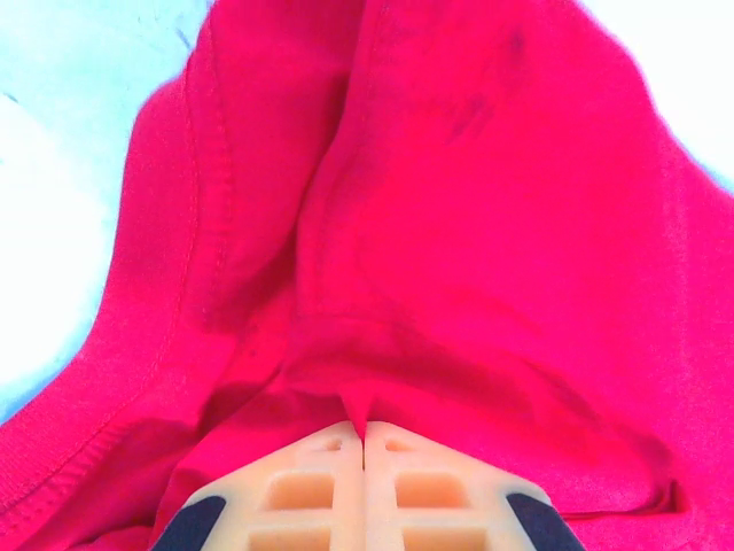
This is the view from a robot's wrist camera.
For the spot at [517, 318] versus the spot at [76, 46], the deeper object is the spot at [517, 318].
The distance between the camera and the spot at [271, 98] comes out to 10.5cm.
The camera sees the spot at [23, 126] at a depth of 10.3cm.
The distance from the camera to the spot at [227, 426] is 11.5cm.
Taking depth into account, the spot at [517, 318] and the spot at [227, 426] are 8.2cm apart.
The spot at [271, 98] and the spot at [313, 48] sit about 1.5cm from each other.
